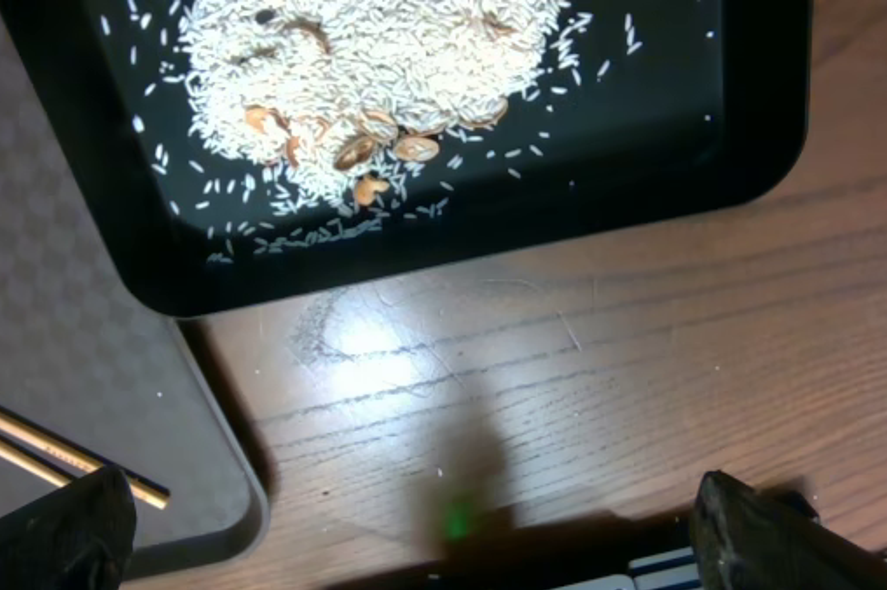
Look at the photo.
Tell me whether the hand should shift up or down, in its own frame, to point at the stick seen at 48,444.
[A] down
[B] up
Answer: A
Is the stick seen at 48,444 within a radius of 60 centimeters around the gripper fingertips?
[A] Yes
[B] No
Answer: A
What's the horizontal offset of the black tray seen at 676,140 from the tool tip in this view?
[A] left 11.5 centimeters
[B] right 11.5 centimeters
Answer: B
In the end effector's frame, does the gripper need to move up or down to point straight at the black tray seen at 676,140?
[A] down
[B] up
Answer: B
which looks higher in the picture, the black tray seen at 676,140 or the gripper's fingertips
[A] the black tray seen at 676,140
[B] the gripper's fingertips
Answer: A
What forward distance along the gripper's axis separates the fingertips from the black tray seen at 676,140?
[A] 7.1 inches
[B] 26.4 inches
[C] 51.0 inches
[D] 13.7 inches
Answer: A
